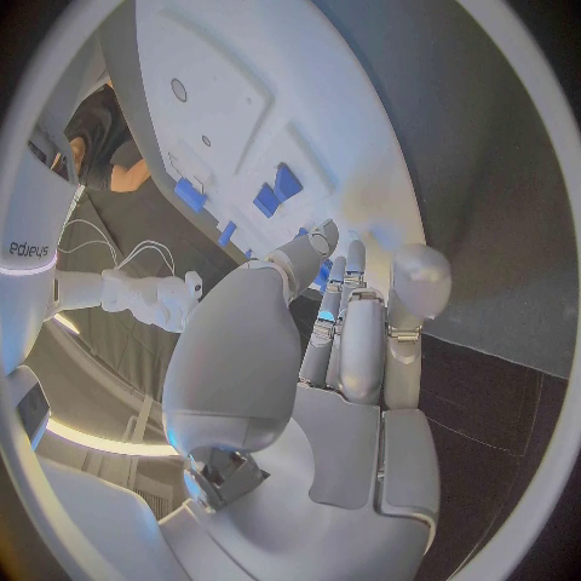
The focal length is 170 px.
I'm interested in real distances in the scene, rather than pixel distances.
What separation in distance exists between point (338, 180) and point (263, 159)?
0.06 m

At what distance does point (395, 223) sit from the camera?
107mm

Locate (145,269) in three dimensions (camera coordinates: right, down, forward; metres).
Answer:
(-1.087, -0.135, 0.923)

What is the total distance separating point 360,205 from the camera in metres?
0.12

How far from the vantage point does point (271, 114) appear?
88mm

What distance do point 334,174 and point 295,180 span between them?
0.102 feet

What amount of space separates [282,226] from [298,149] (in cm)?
12.0

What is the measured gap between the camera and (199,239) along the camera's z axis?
45.02 inches

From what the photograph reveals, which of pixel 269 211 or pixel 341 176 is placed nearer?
pixel 341 176

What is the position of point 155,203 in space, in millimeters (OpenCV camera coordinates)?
(-1054, -541, 931)

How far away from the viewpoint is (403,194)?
0.09 m

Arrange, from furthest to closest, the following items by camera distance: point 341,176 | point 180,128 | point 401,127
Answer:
point 180,128 → point 341,176 → point 401,127

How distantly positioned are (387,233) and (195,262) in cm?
132.4

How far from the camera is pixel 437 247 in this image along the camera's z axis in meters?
0.10

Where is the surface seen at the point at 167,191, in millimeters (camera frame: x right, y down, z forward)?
(-487, -312, 485)

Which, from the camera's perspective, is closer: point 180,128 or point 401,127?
point 401,127

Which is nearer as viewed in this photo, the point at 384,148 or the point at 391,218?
the point at 384,148

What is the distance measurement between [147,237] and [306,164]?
1365 mm

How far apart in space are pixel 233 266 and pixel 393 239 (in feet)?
4.33

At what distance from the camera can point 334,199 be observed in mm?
126

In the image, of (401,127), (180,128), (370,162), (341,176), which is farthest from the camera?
(180,128)

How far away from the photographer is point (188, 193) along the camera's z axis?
0.823 feet

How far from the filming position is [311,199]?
0.426ft
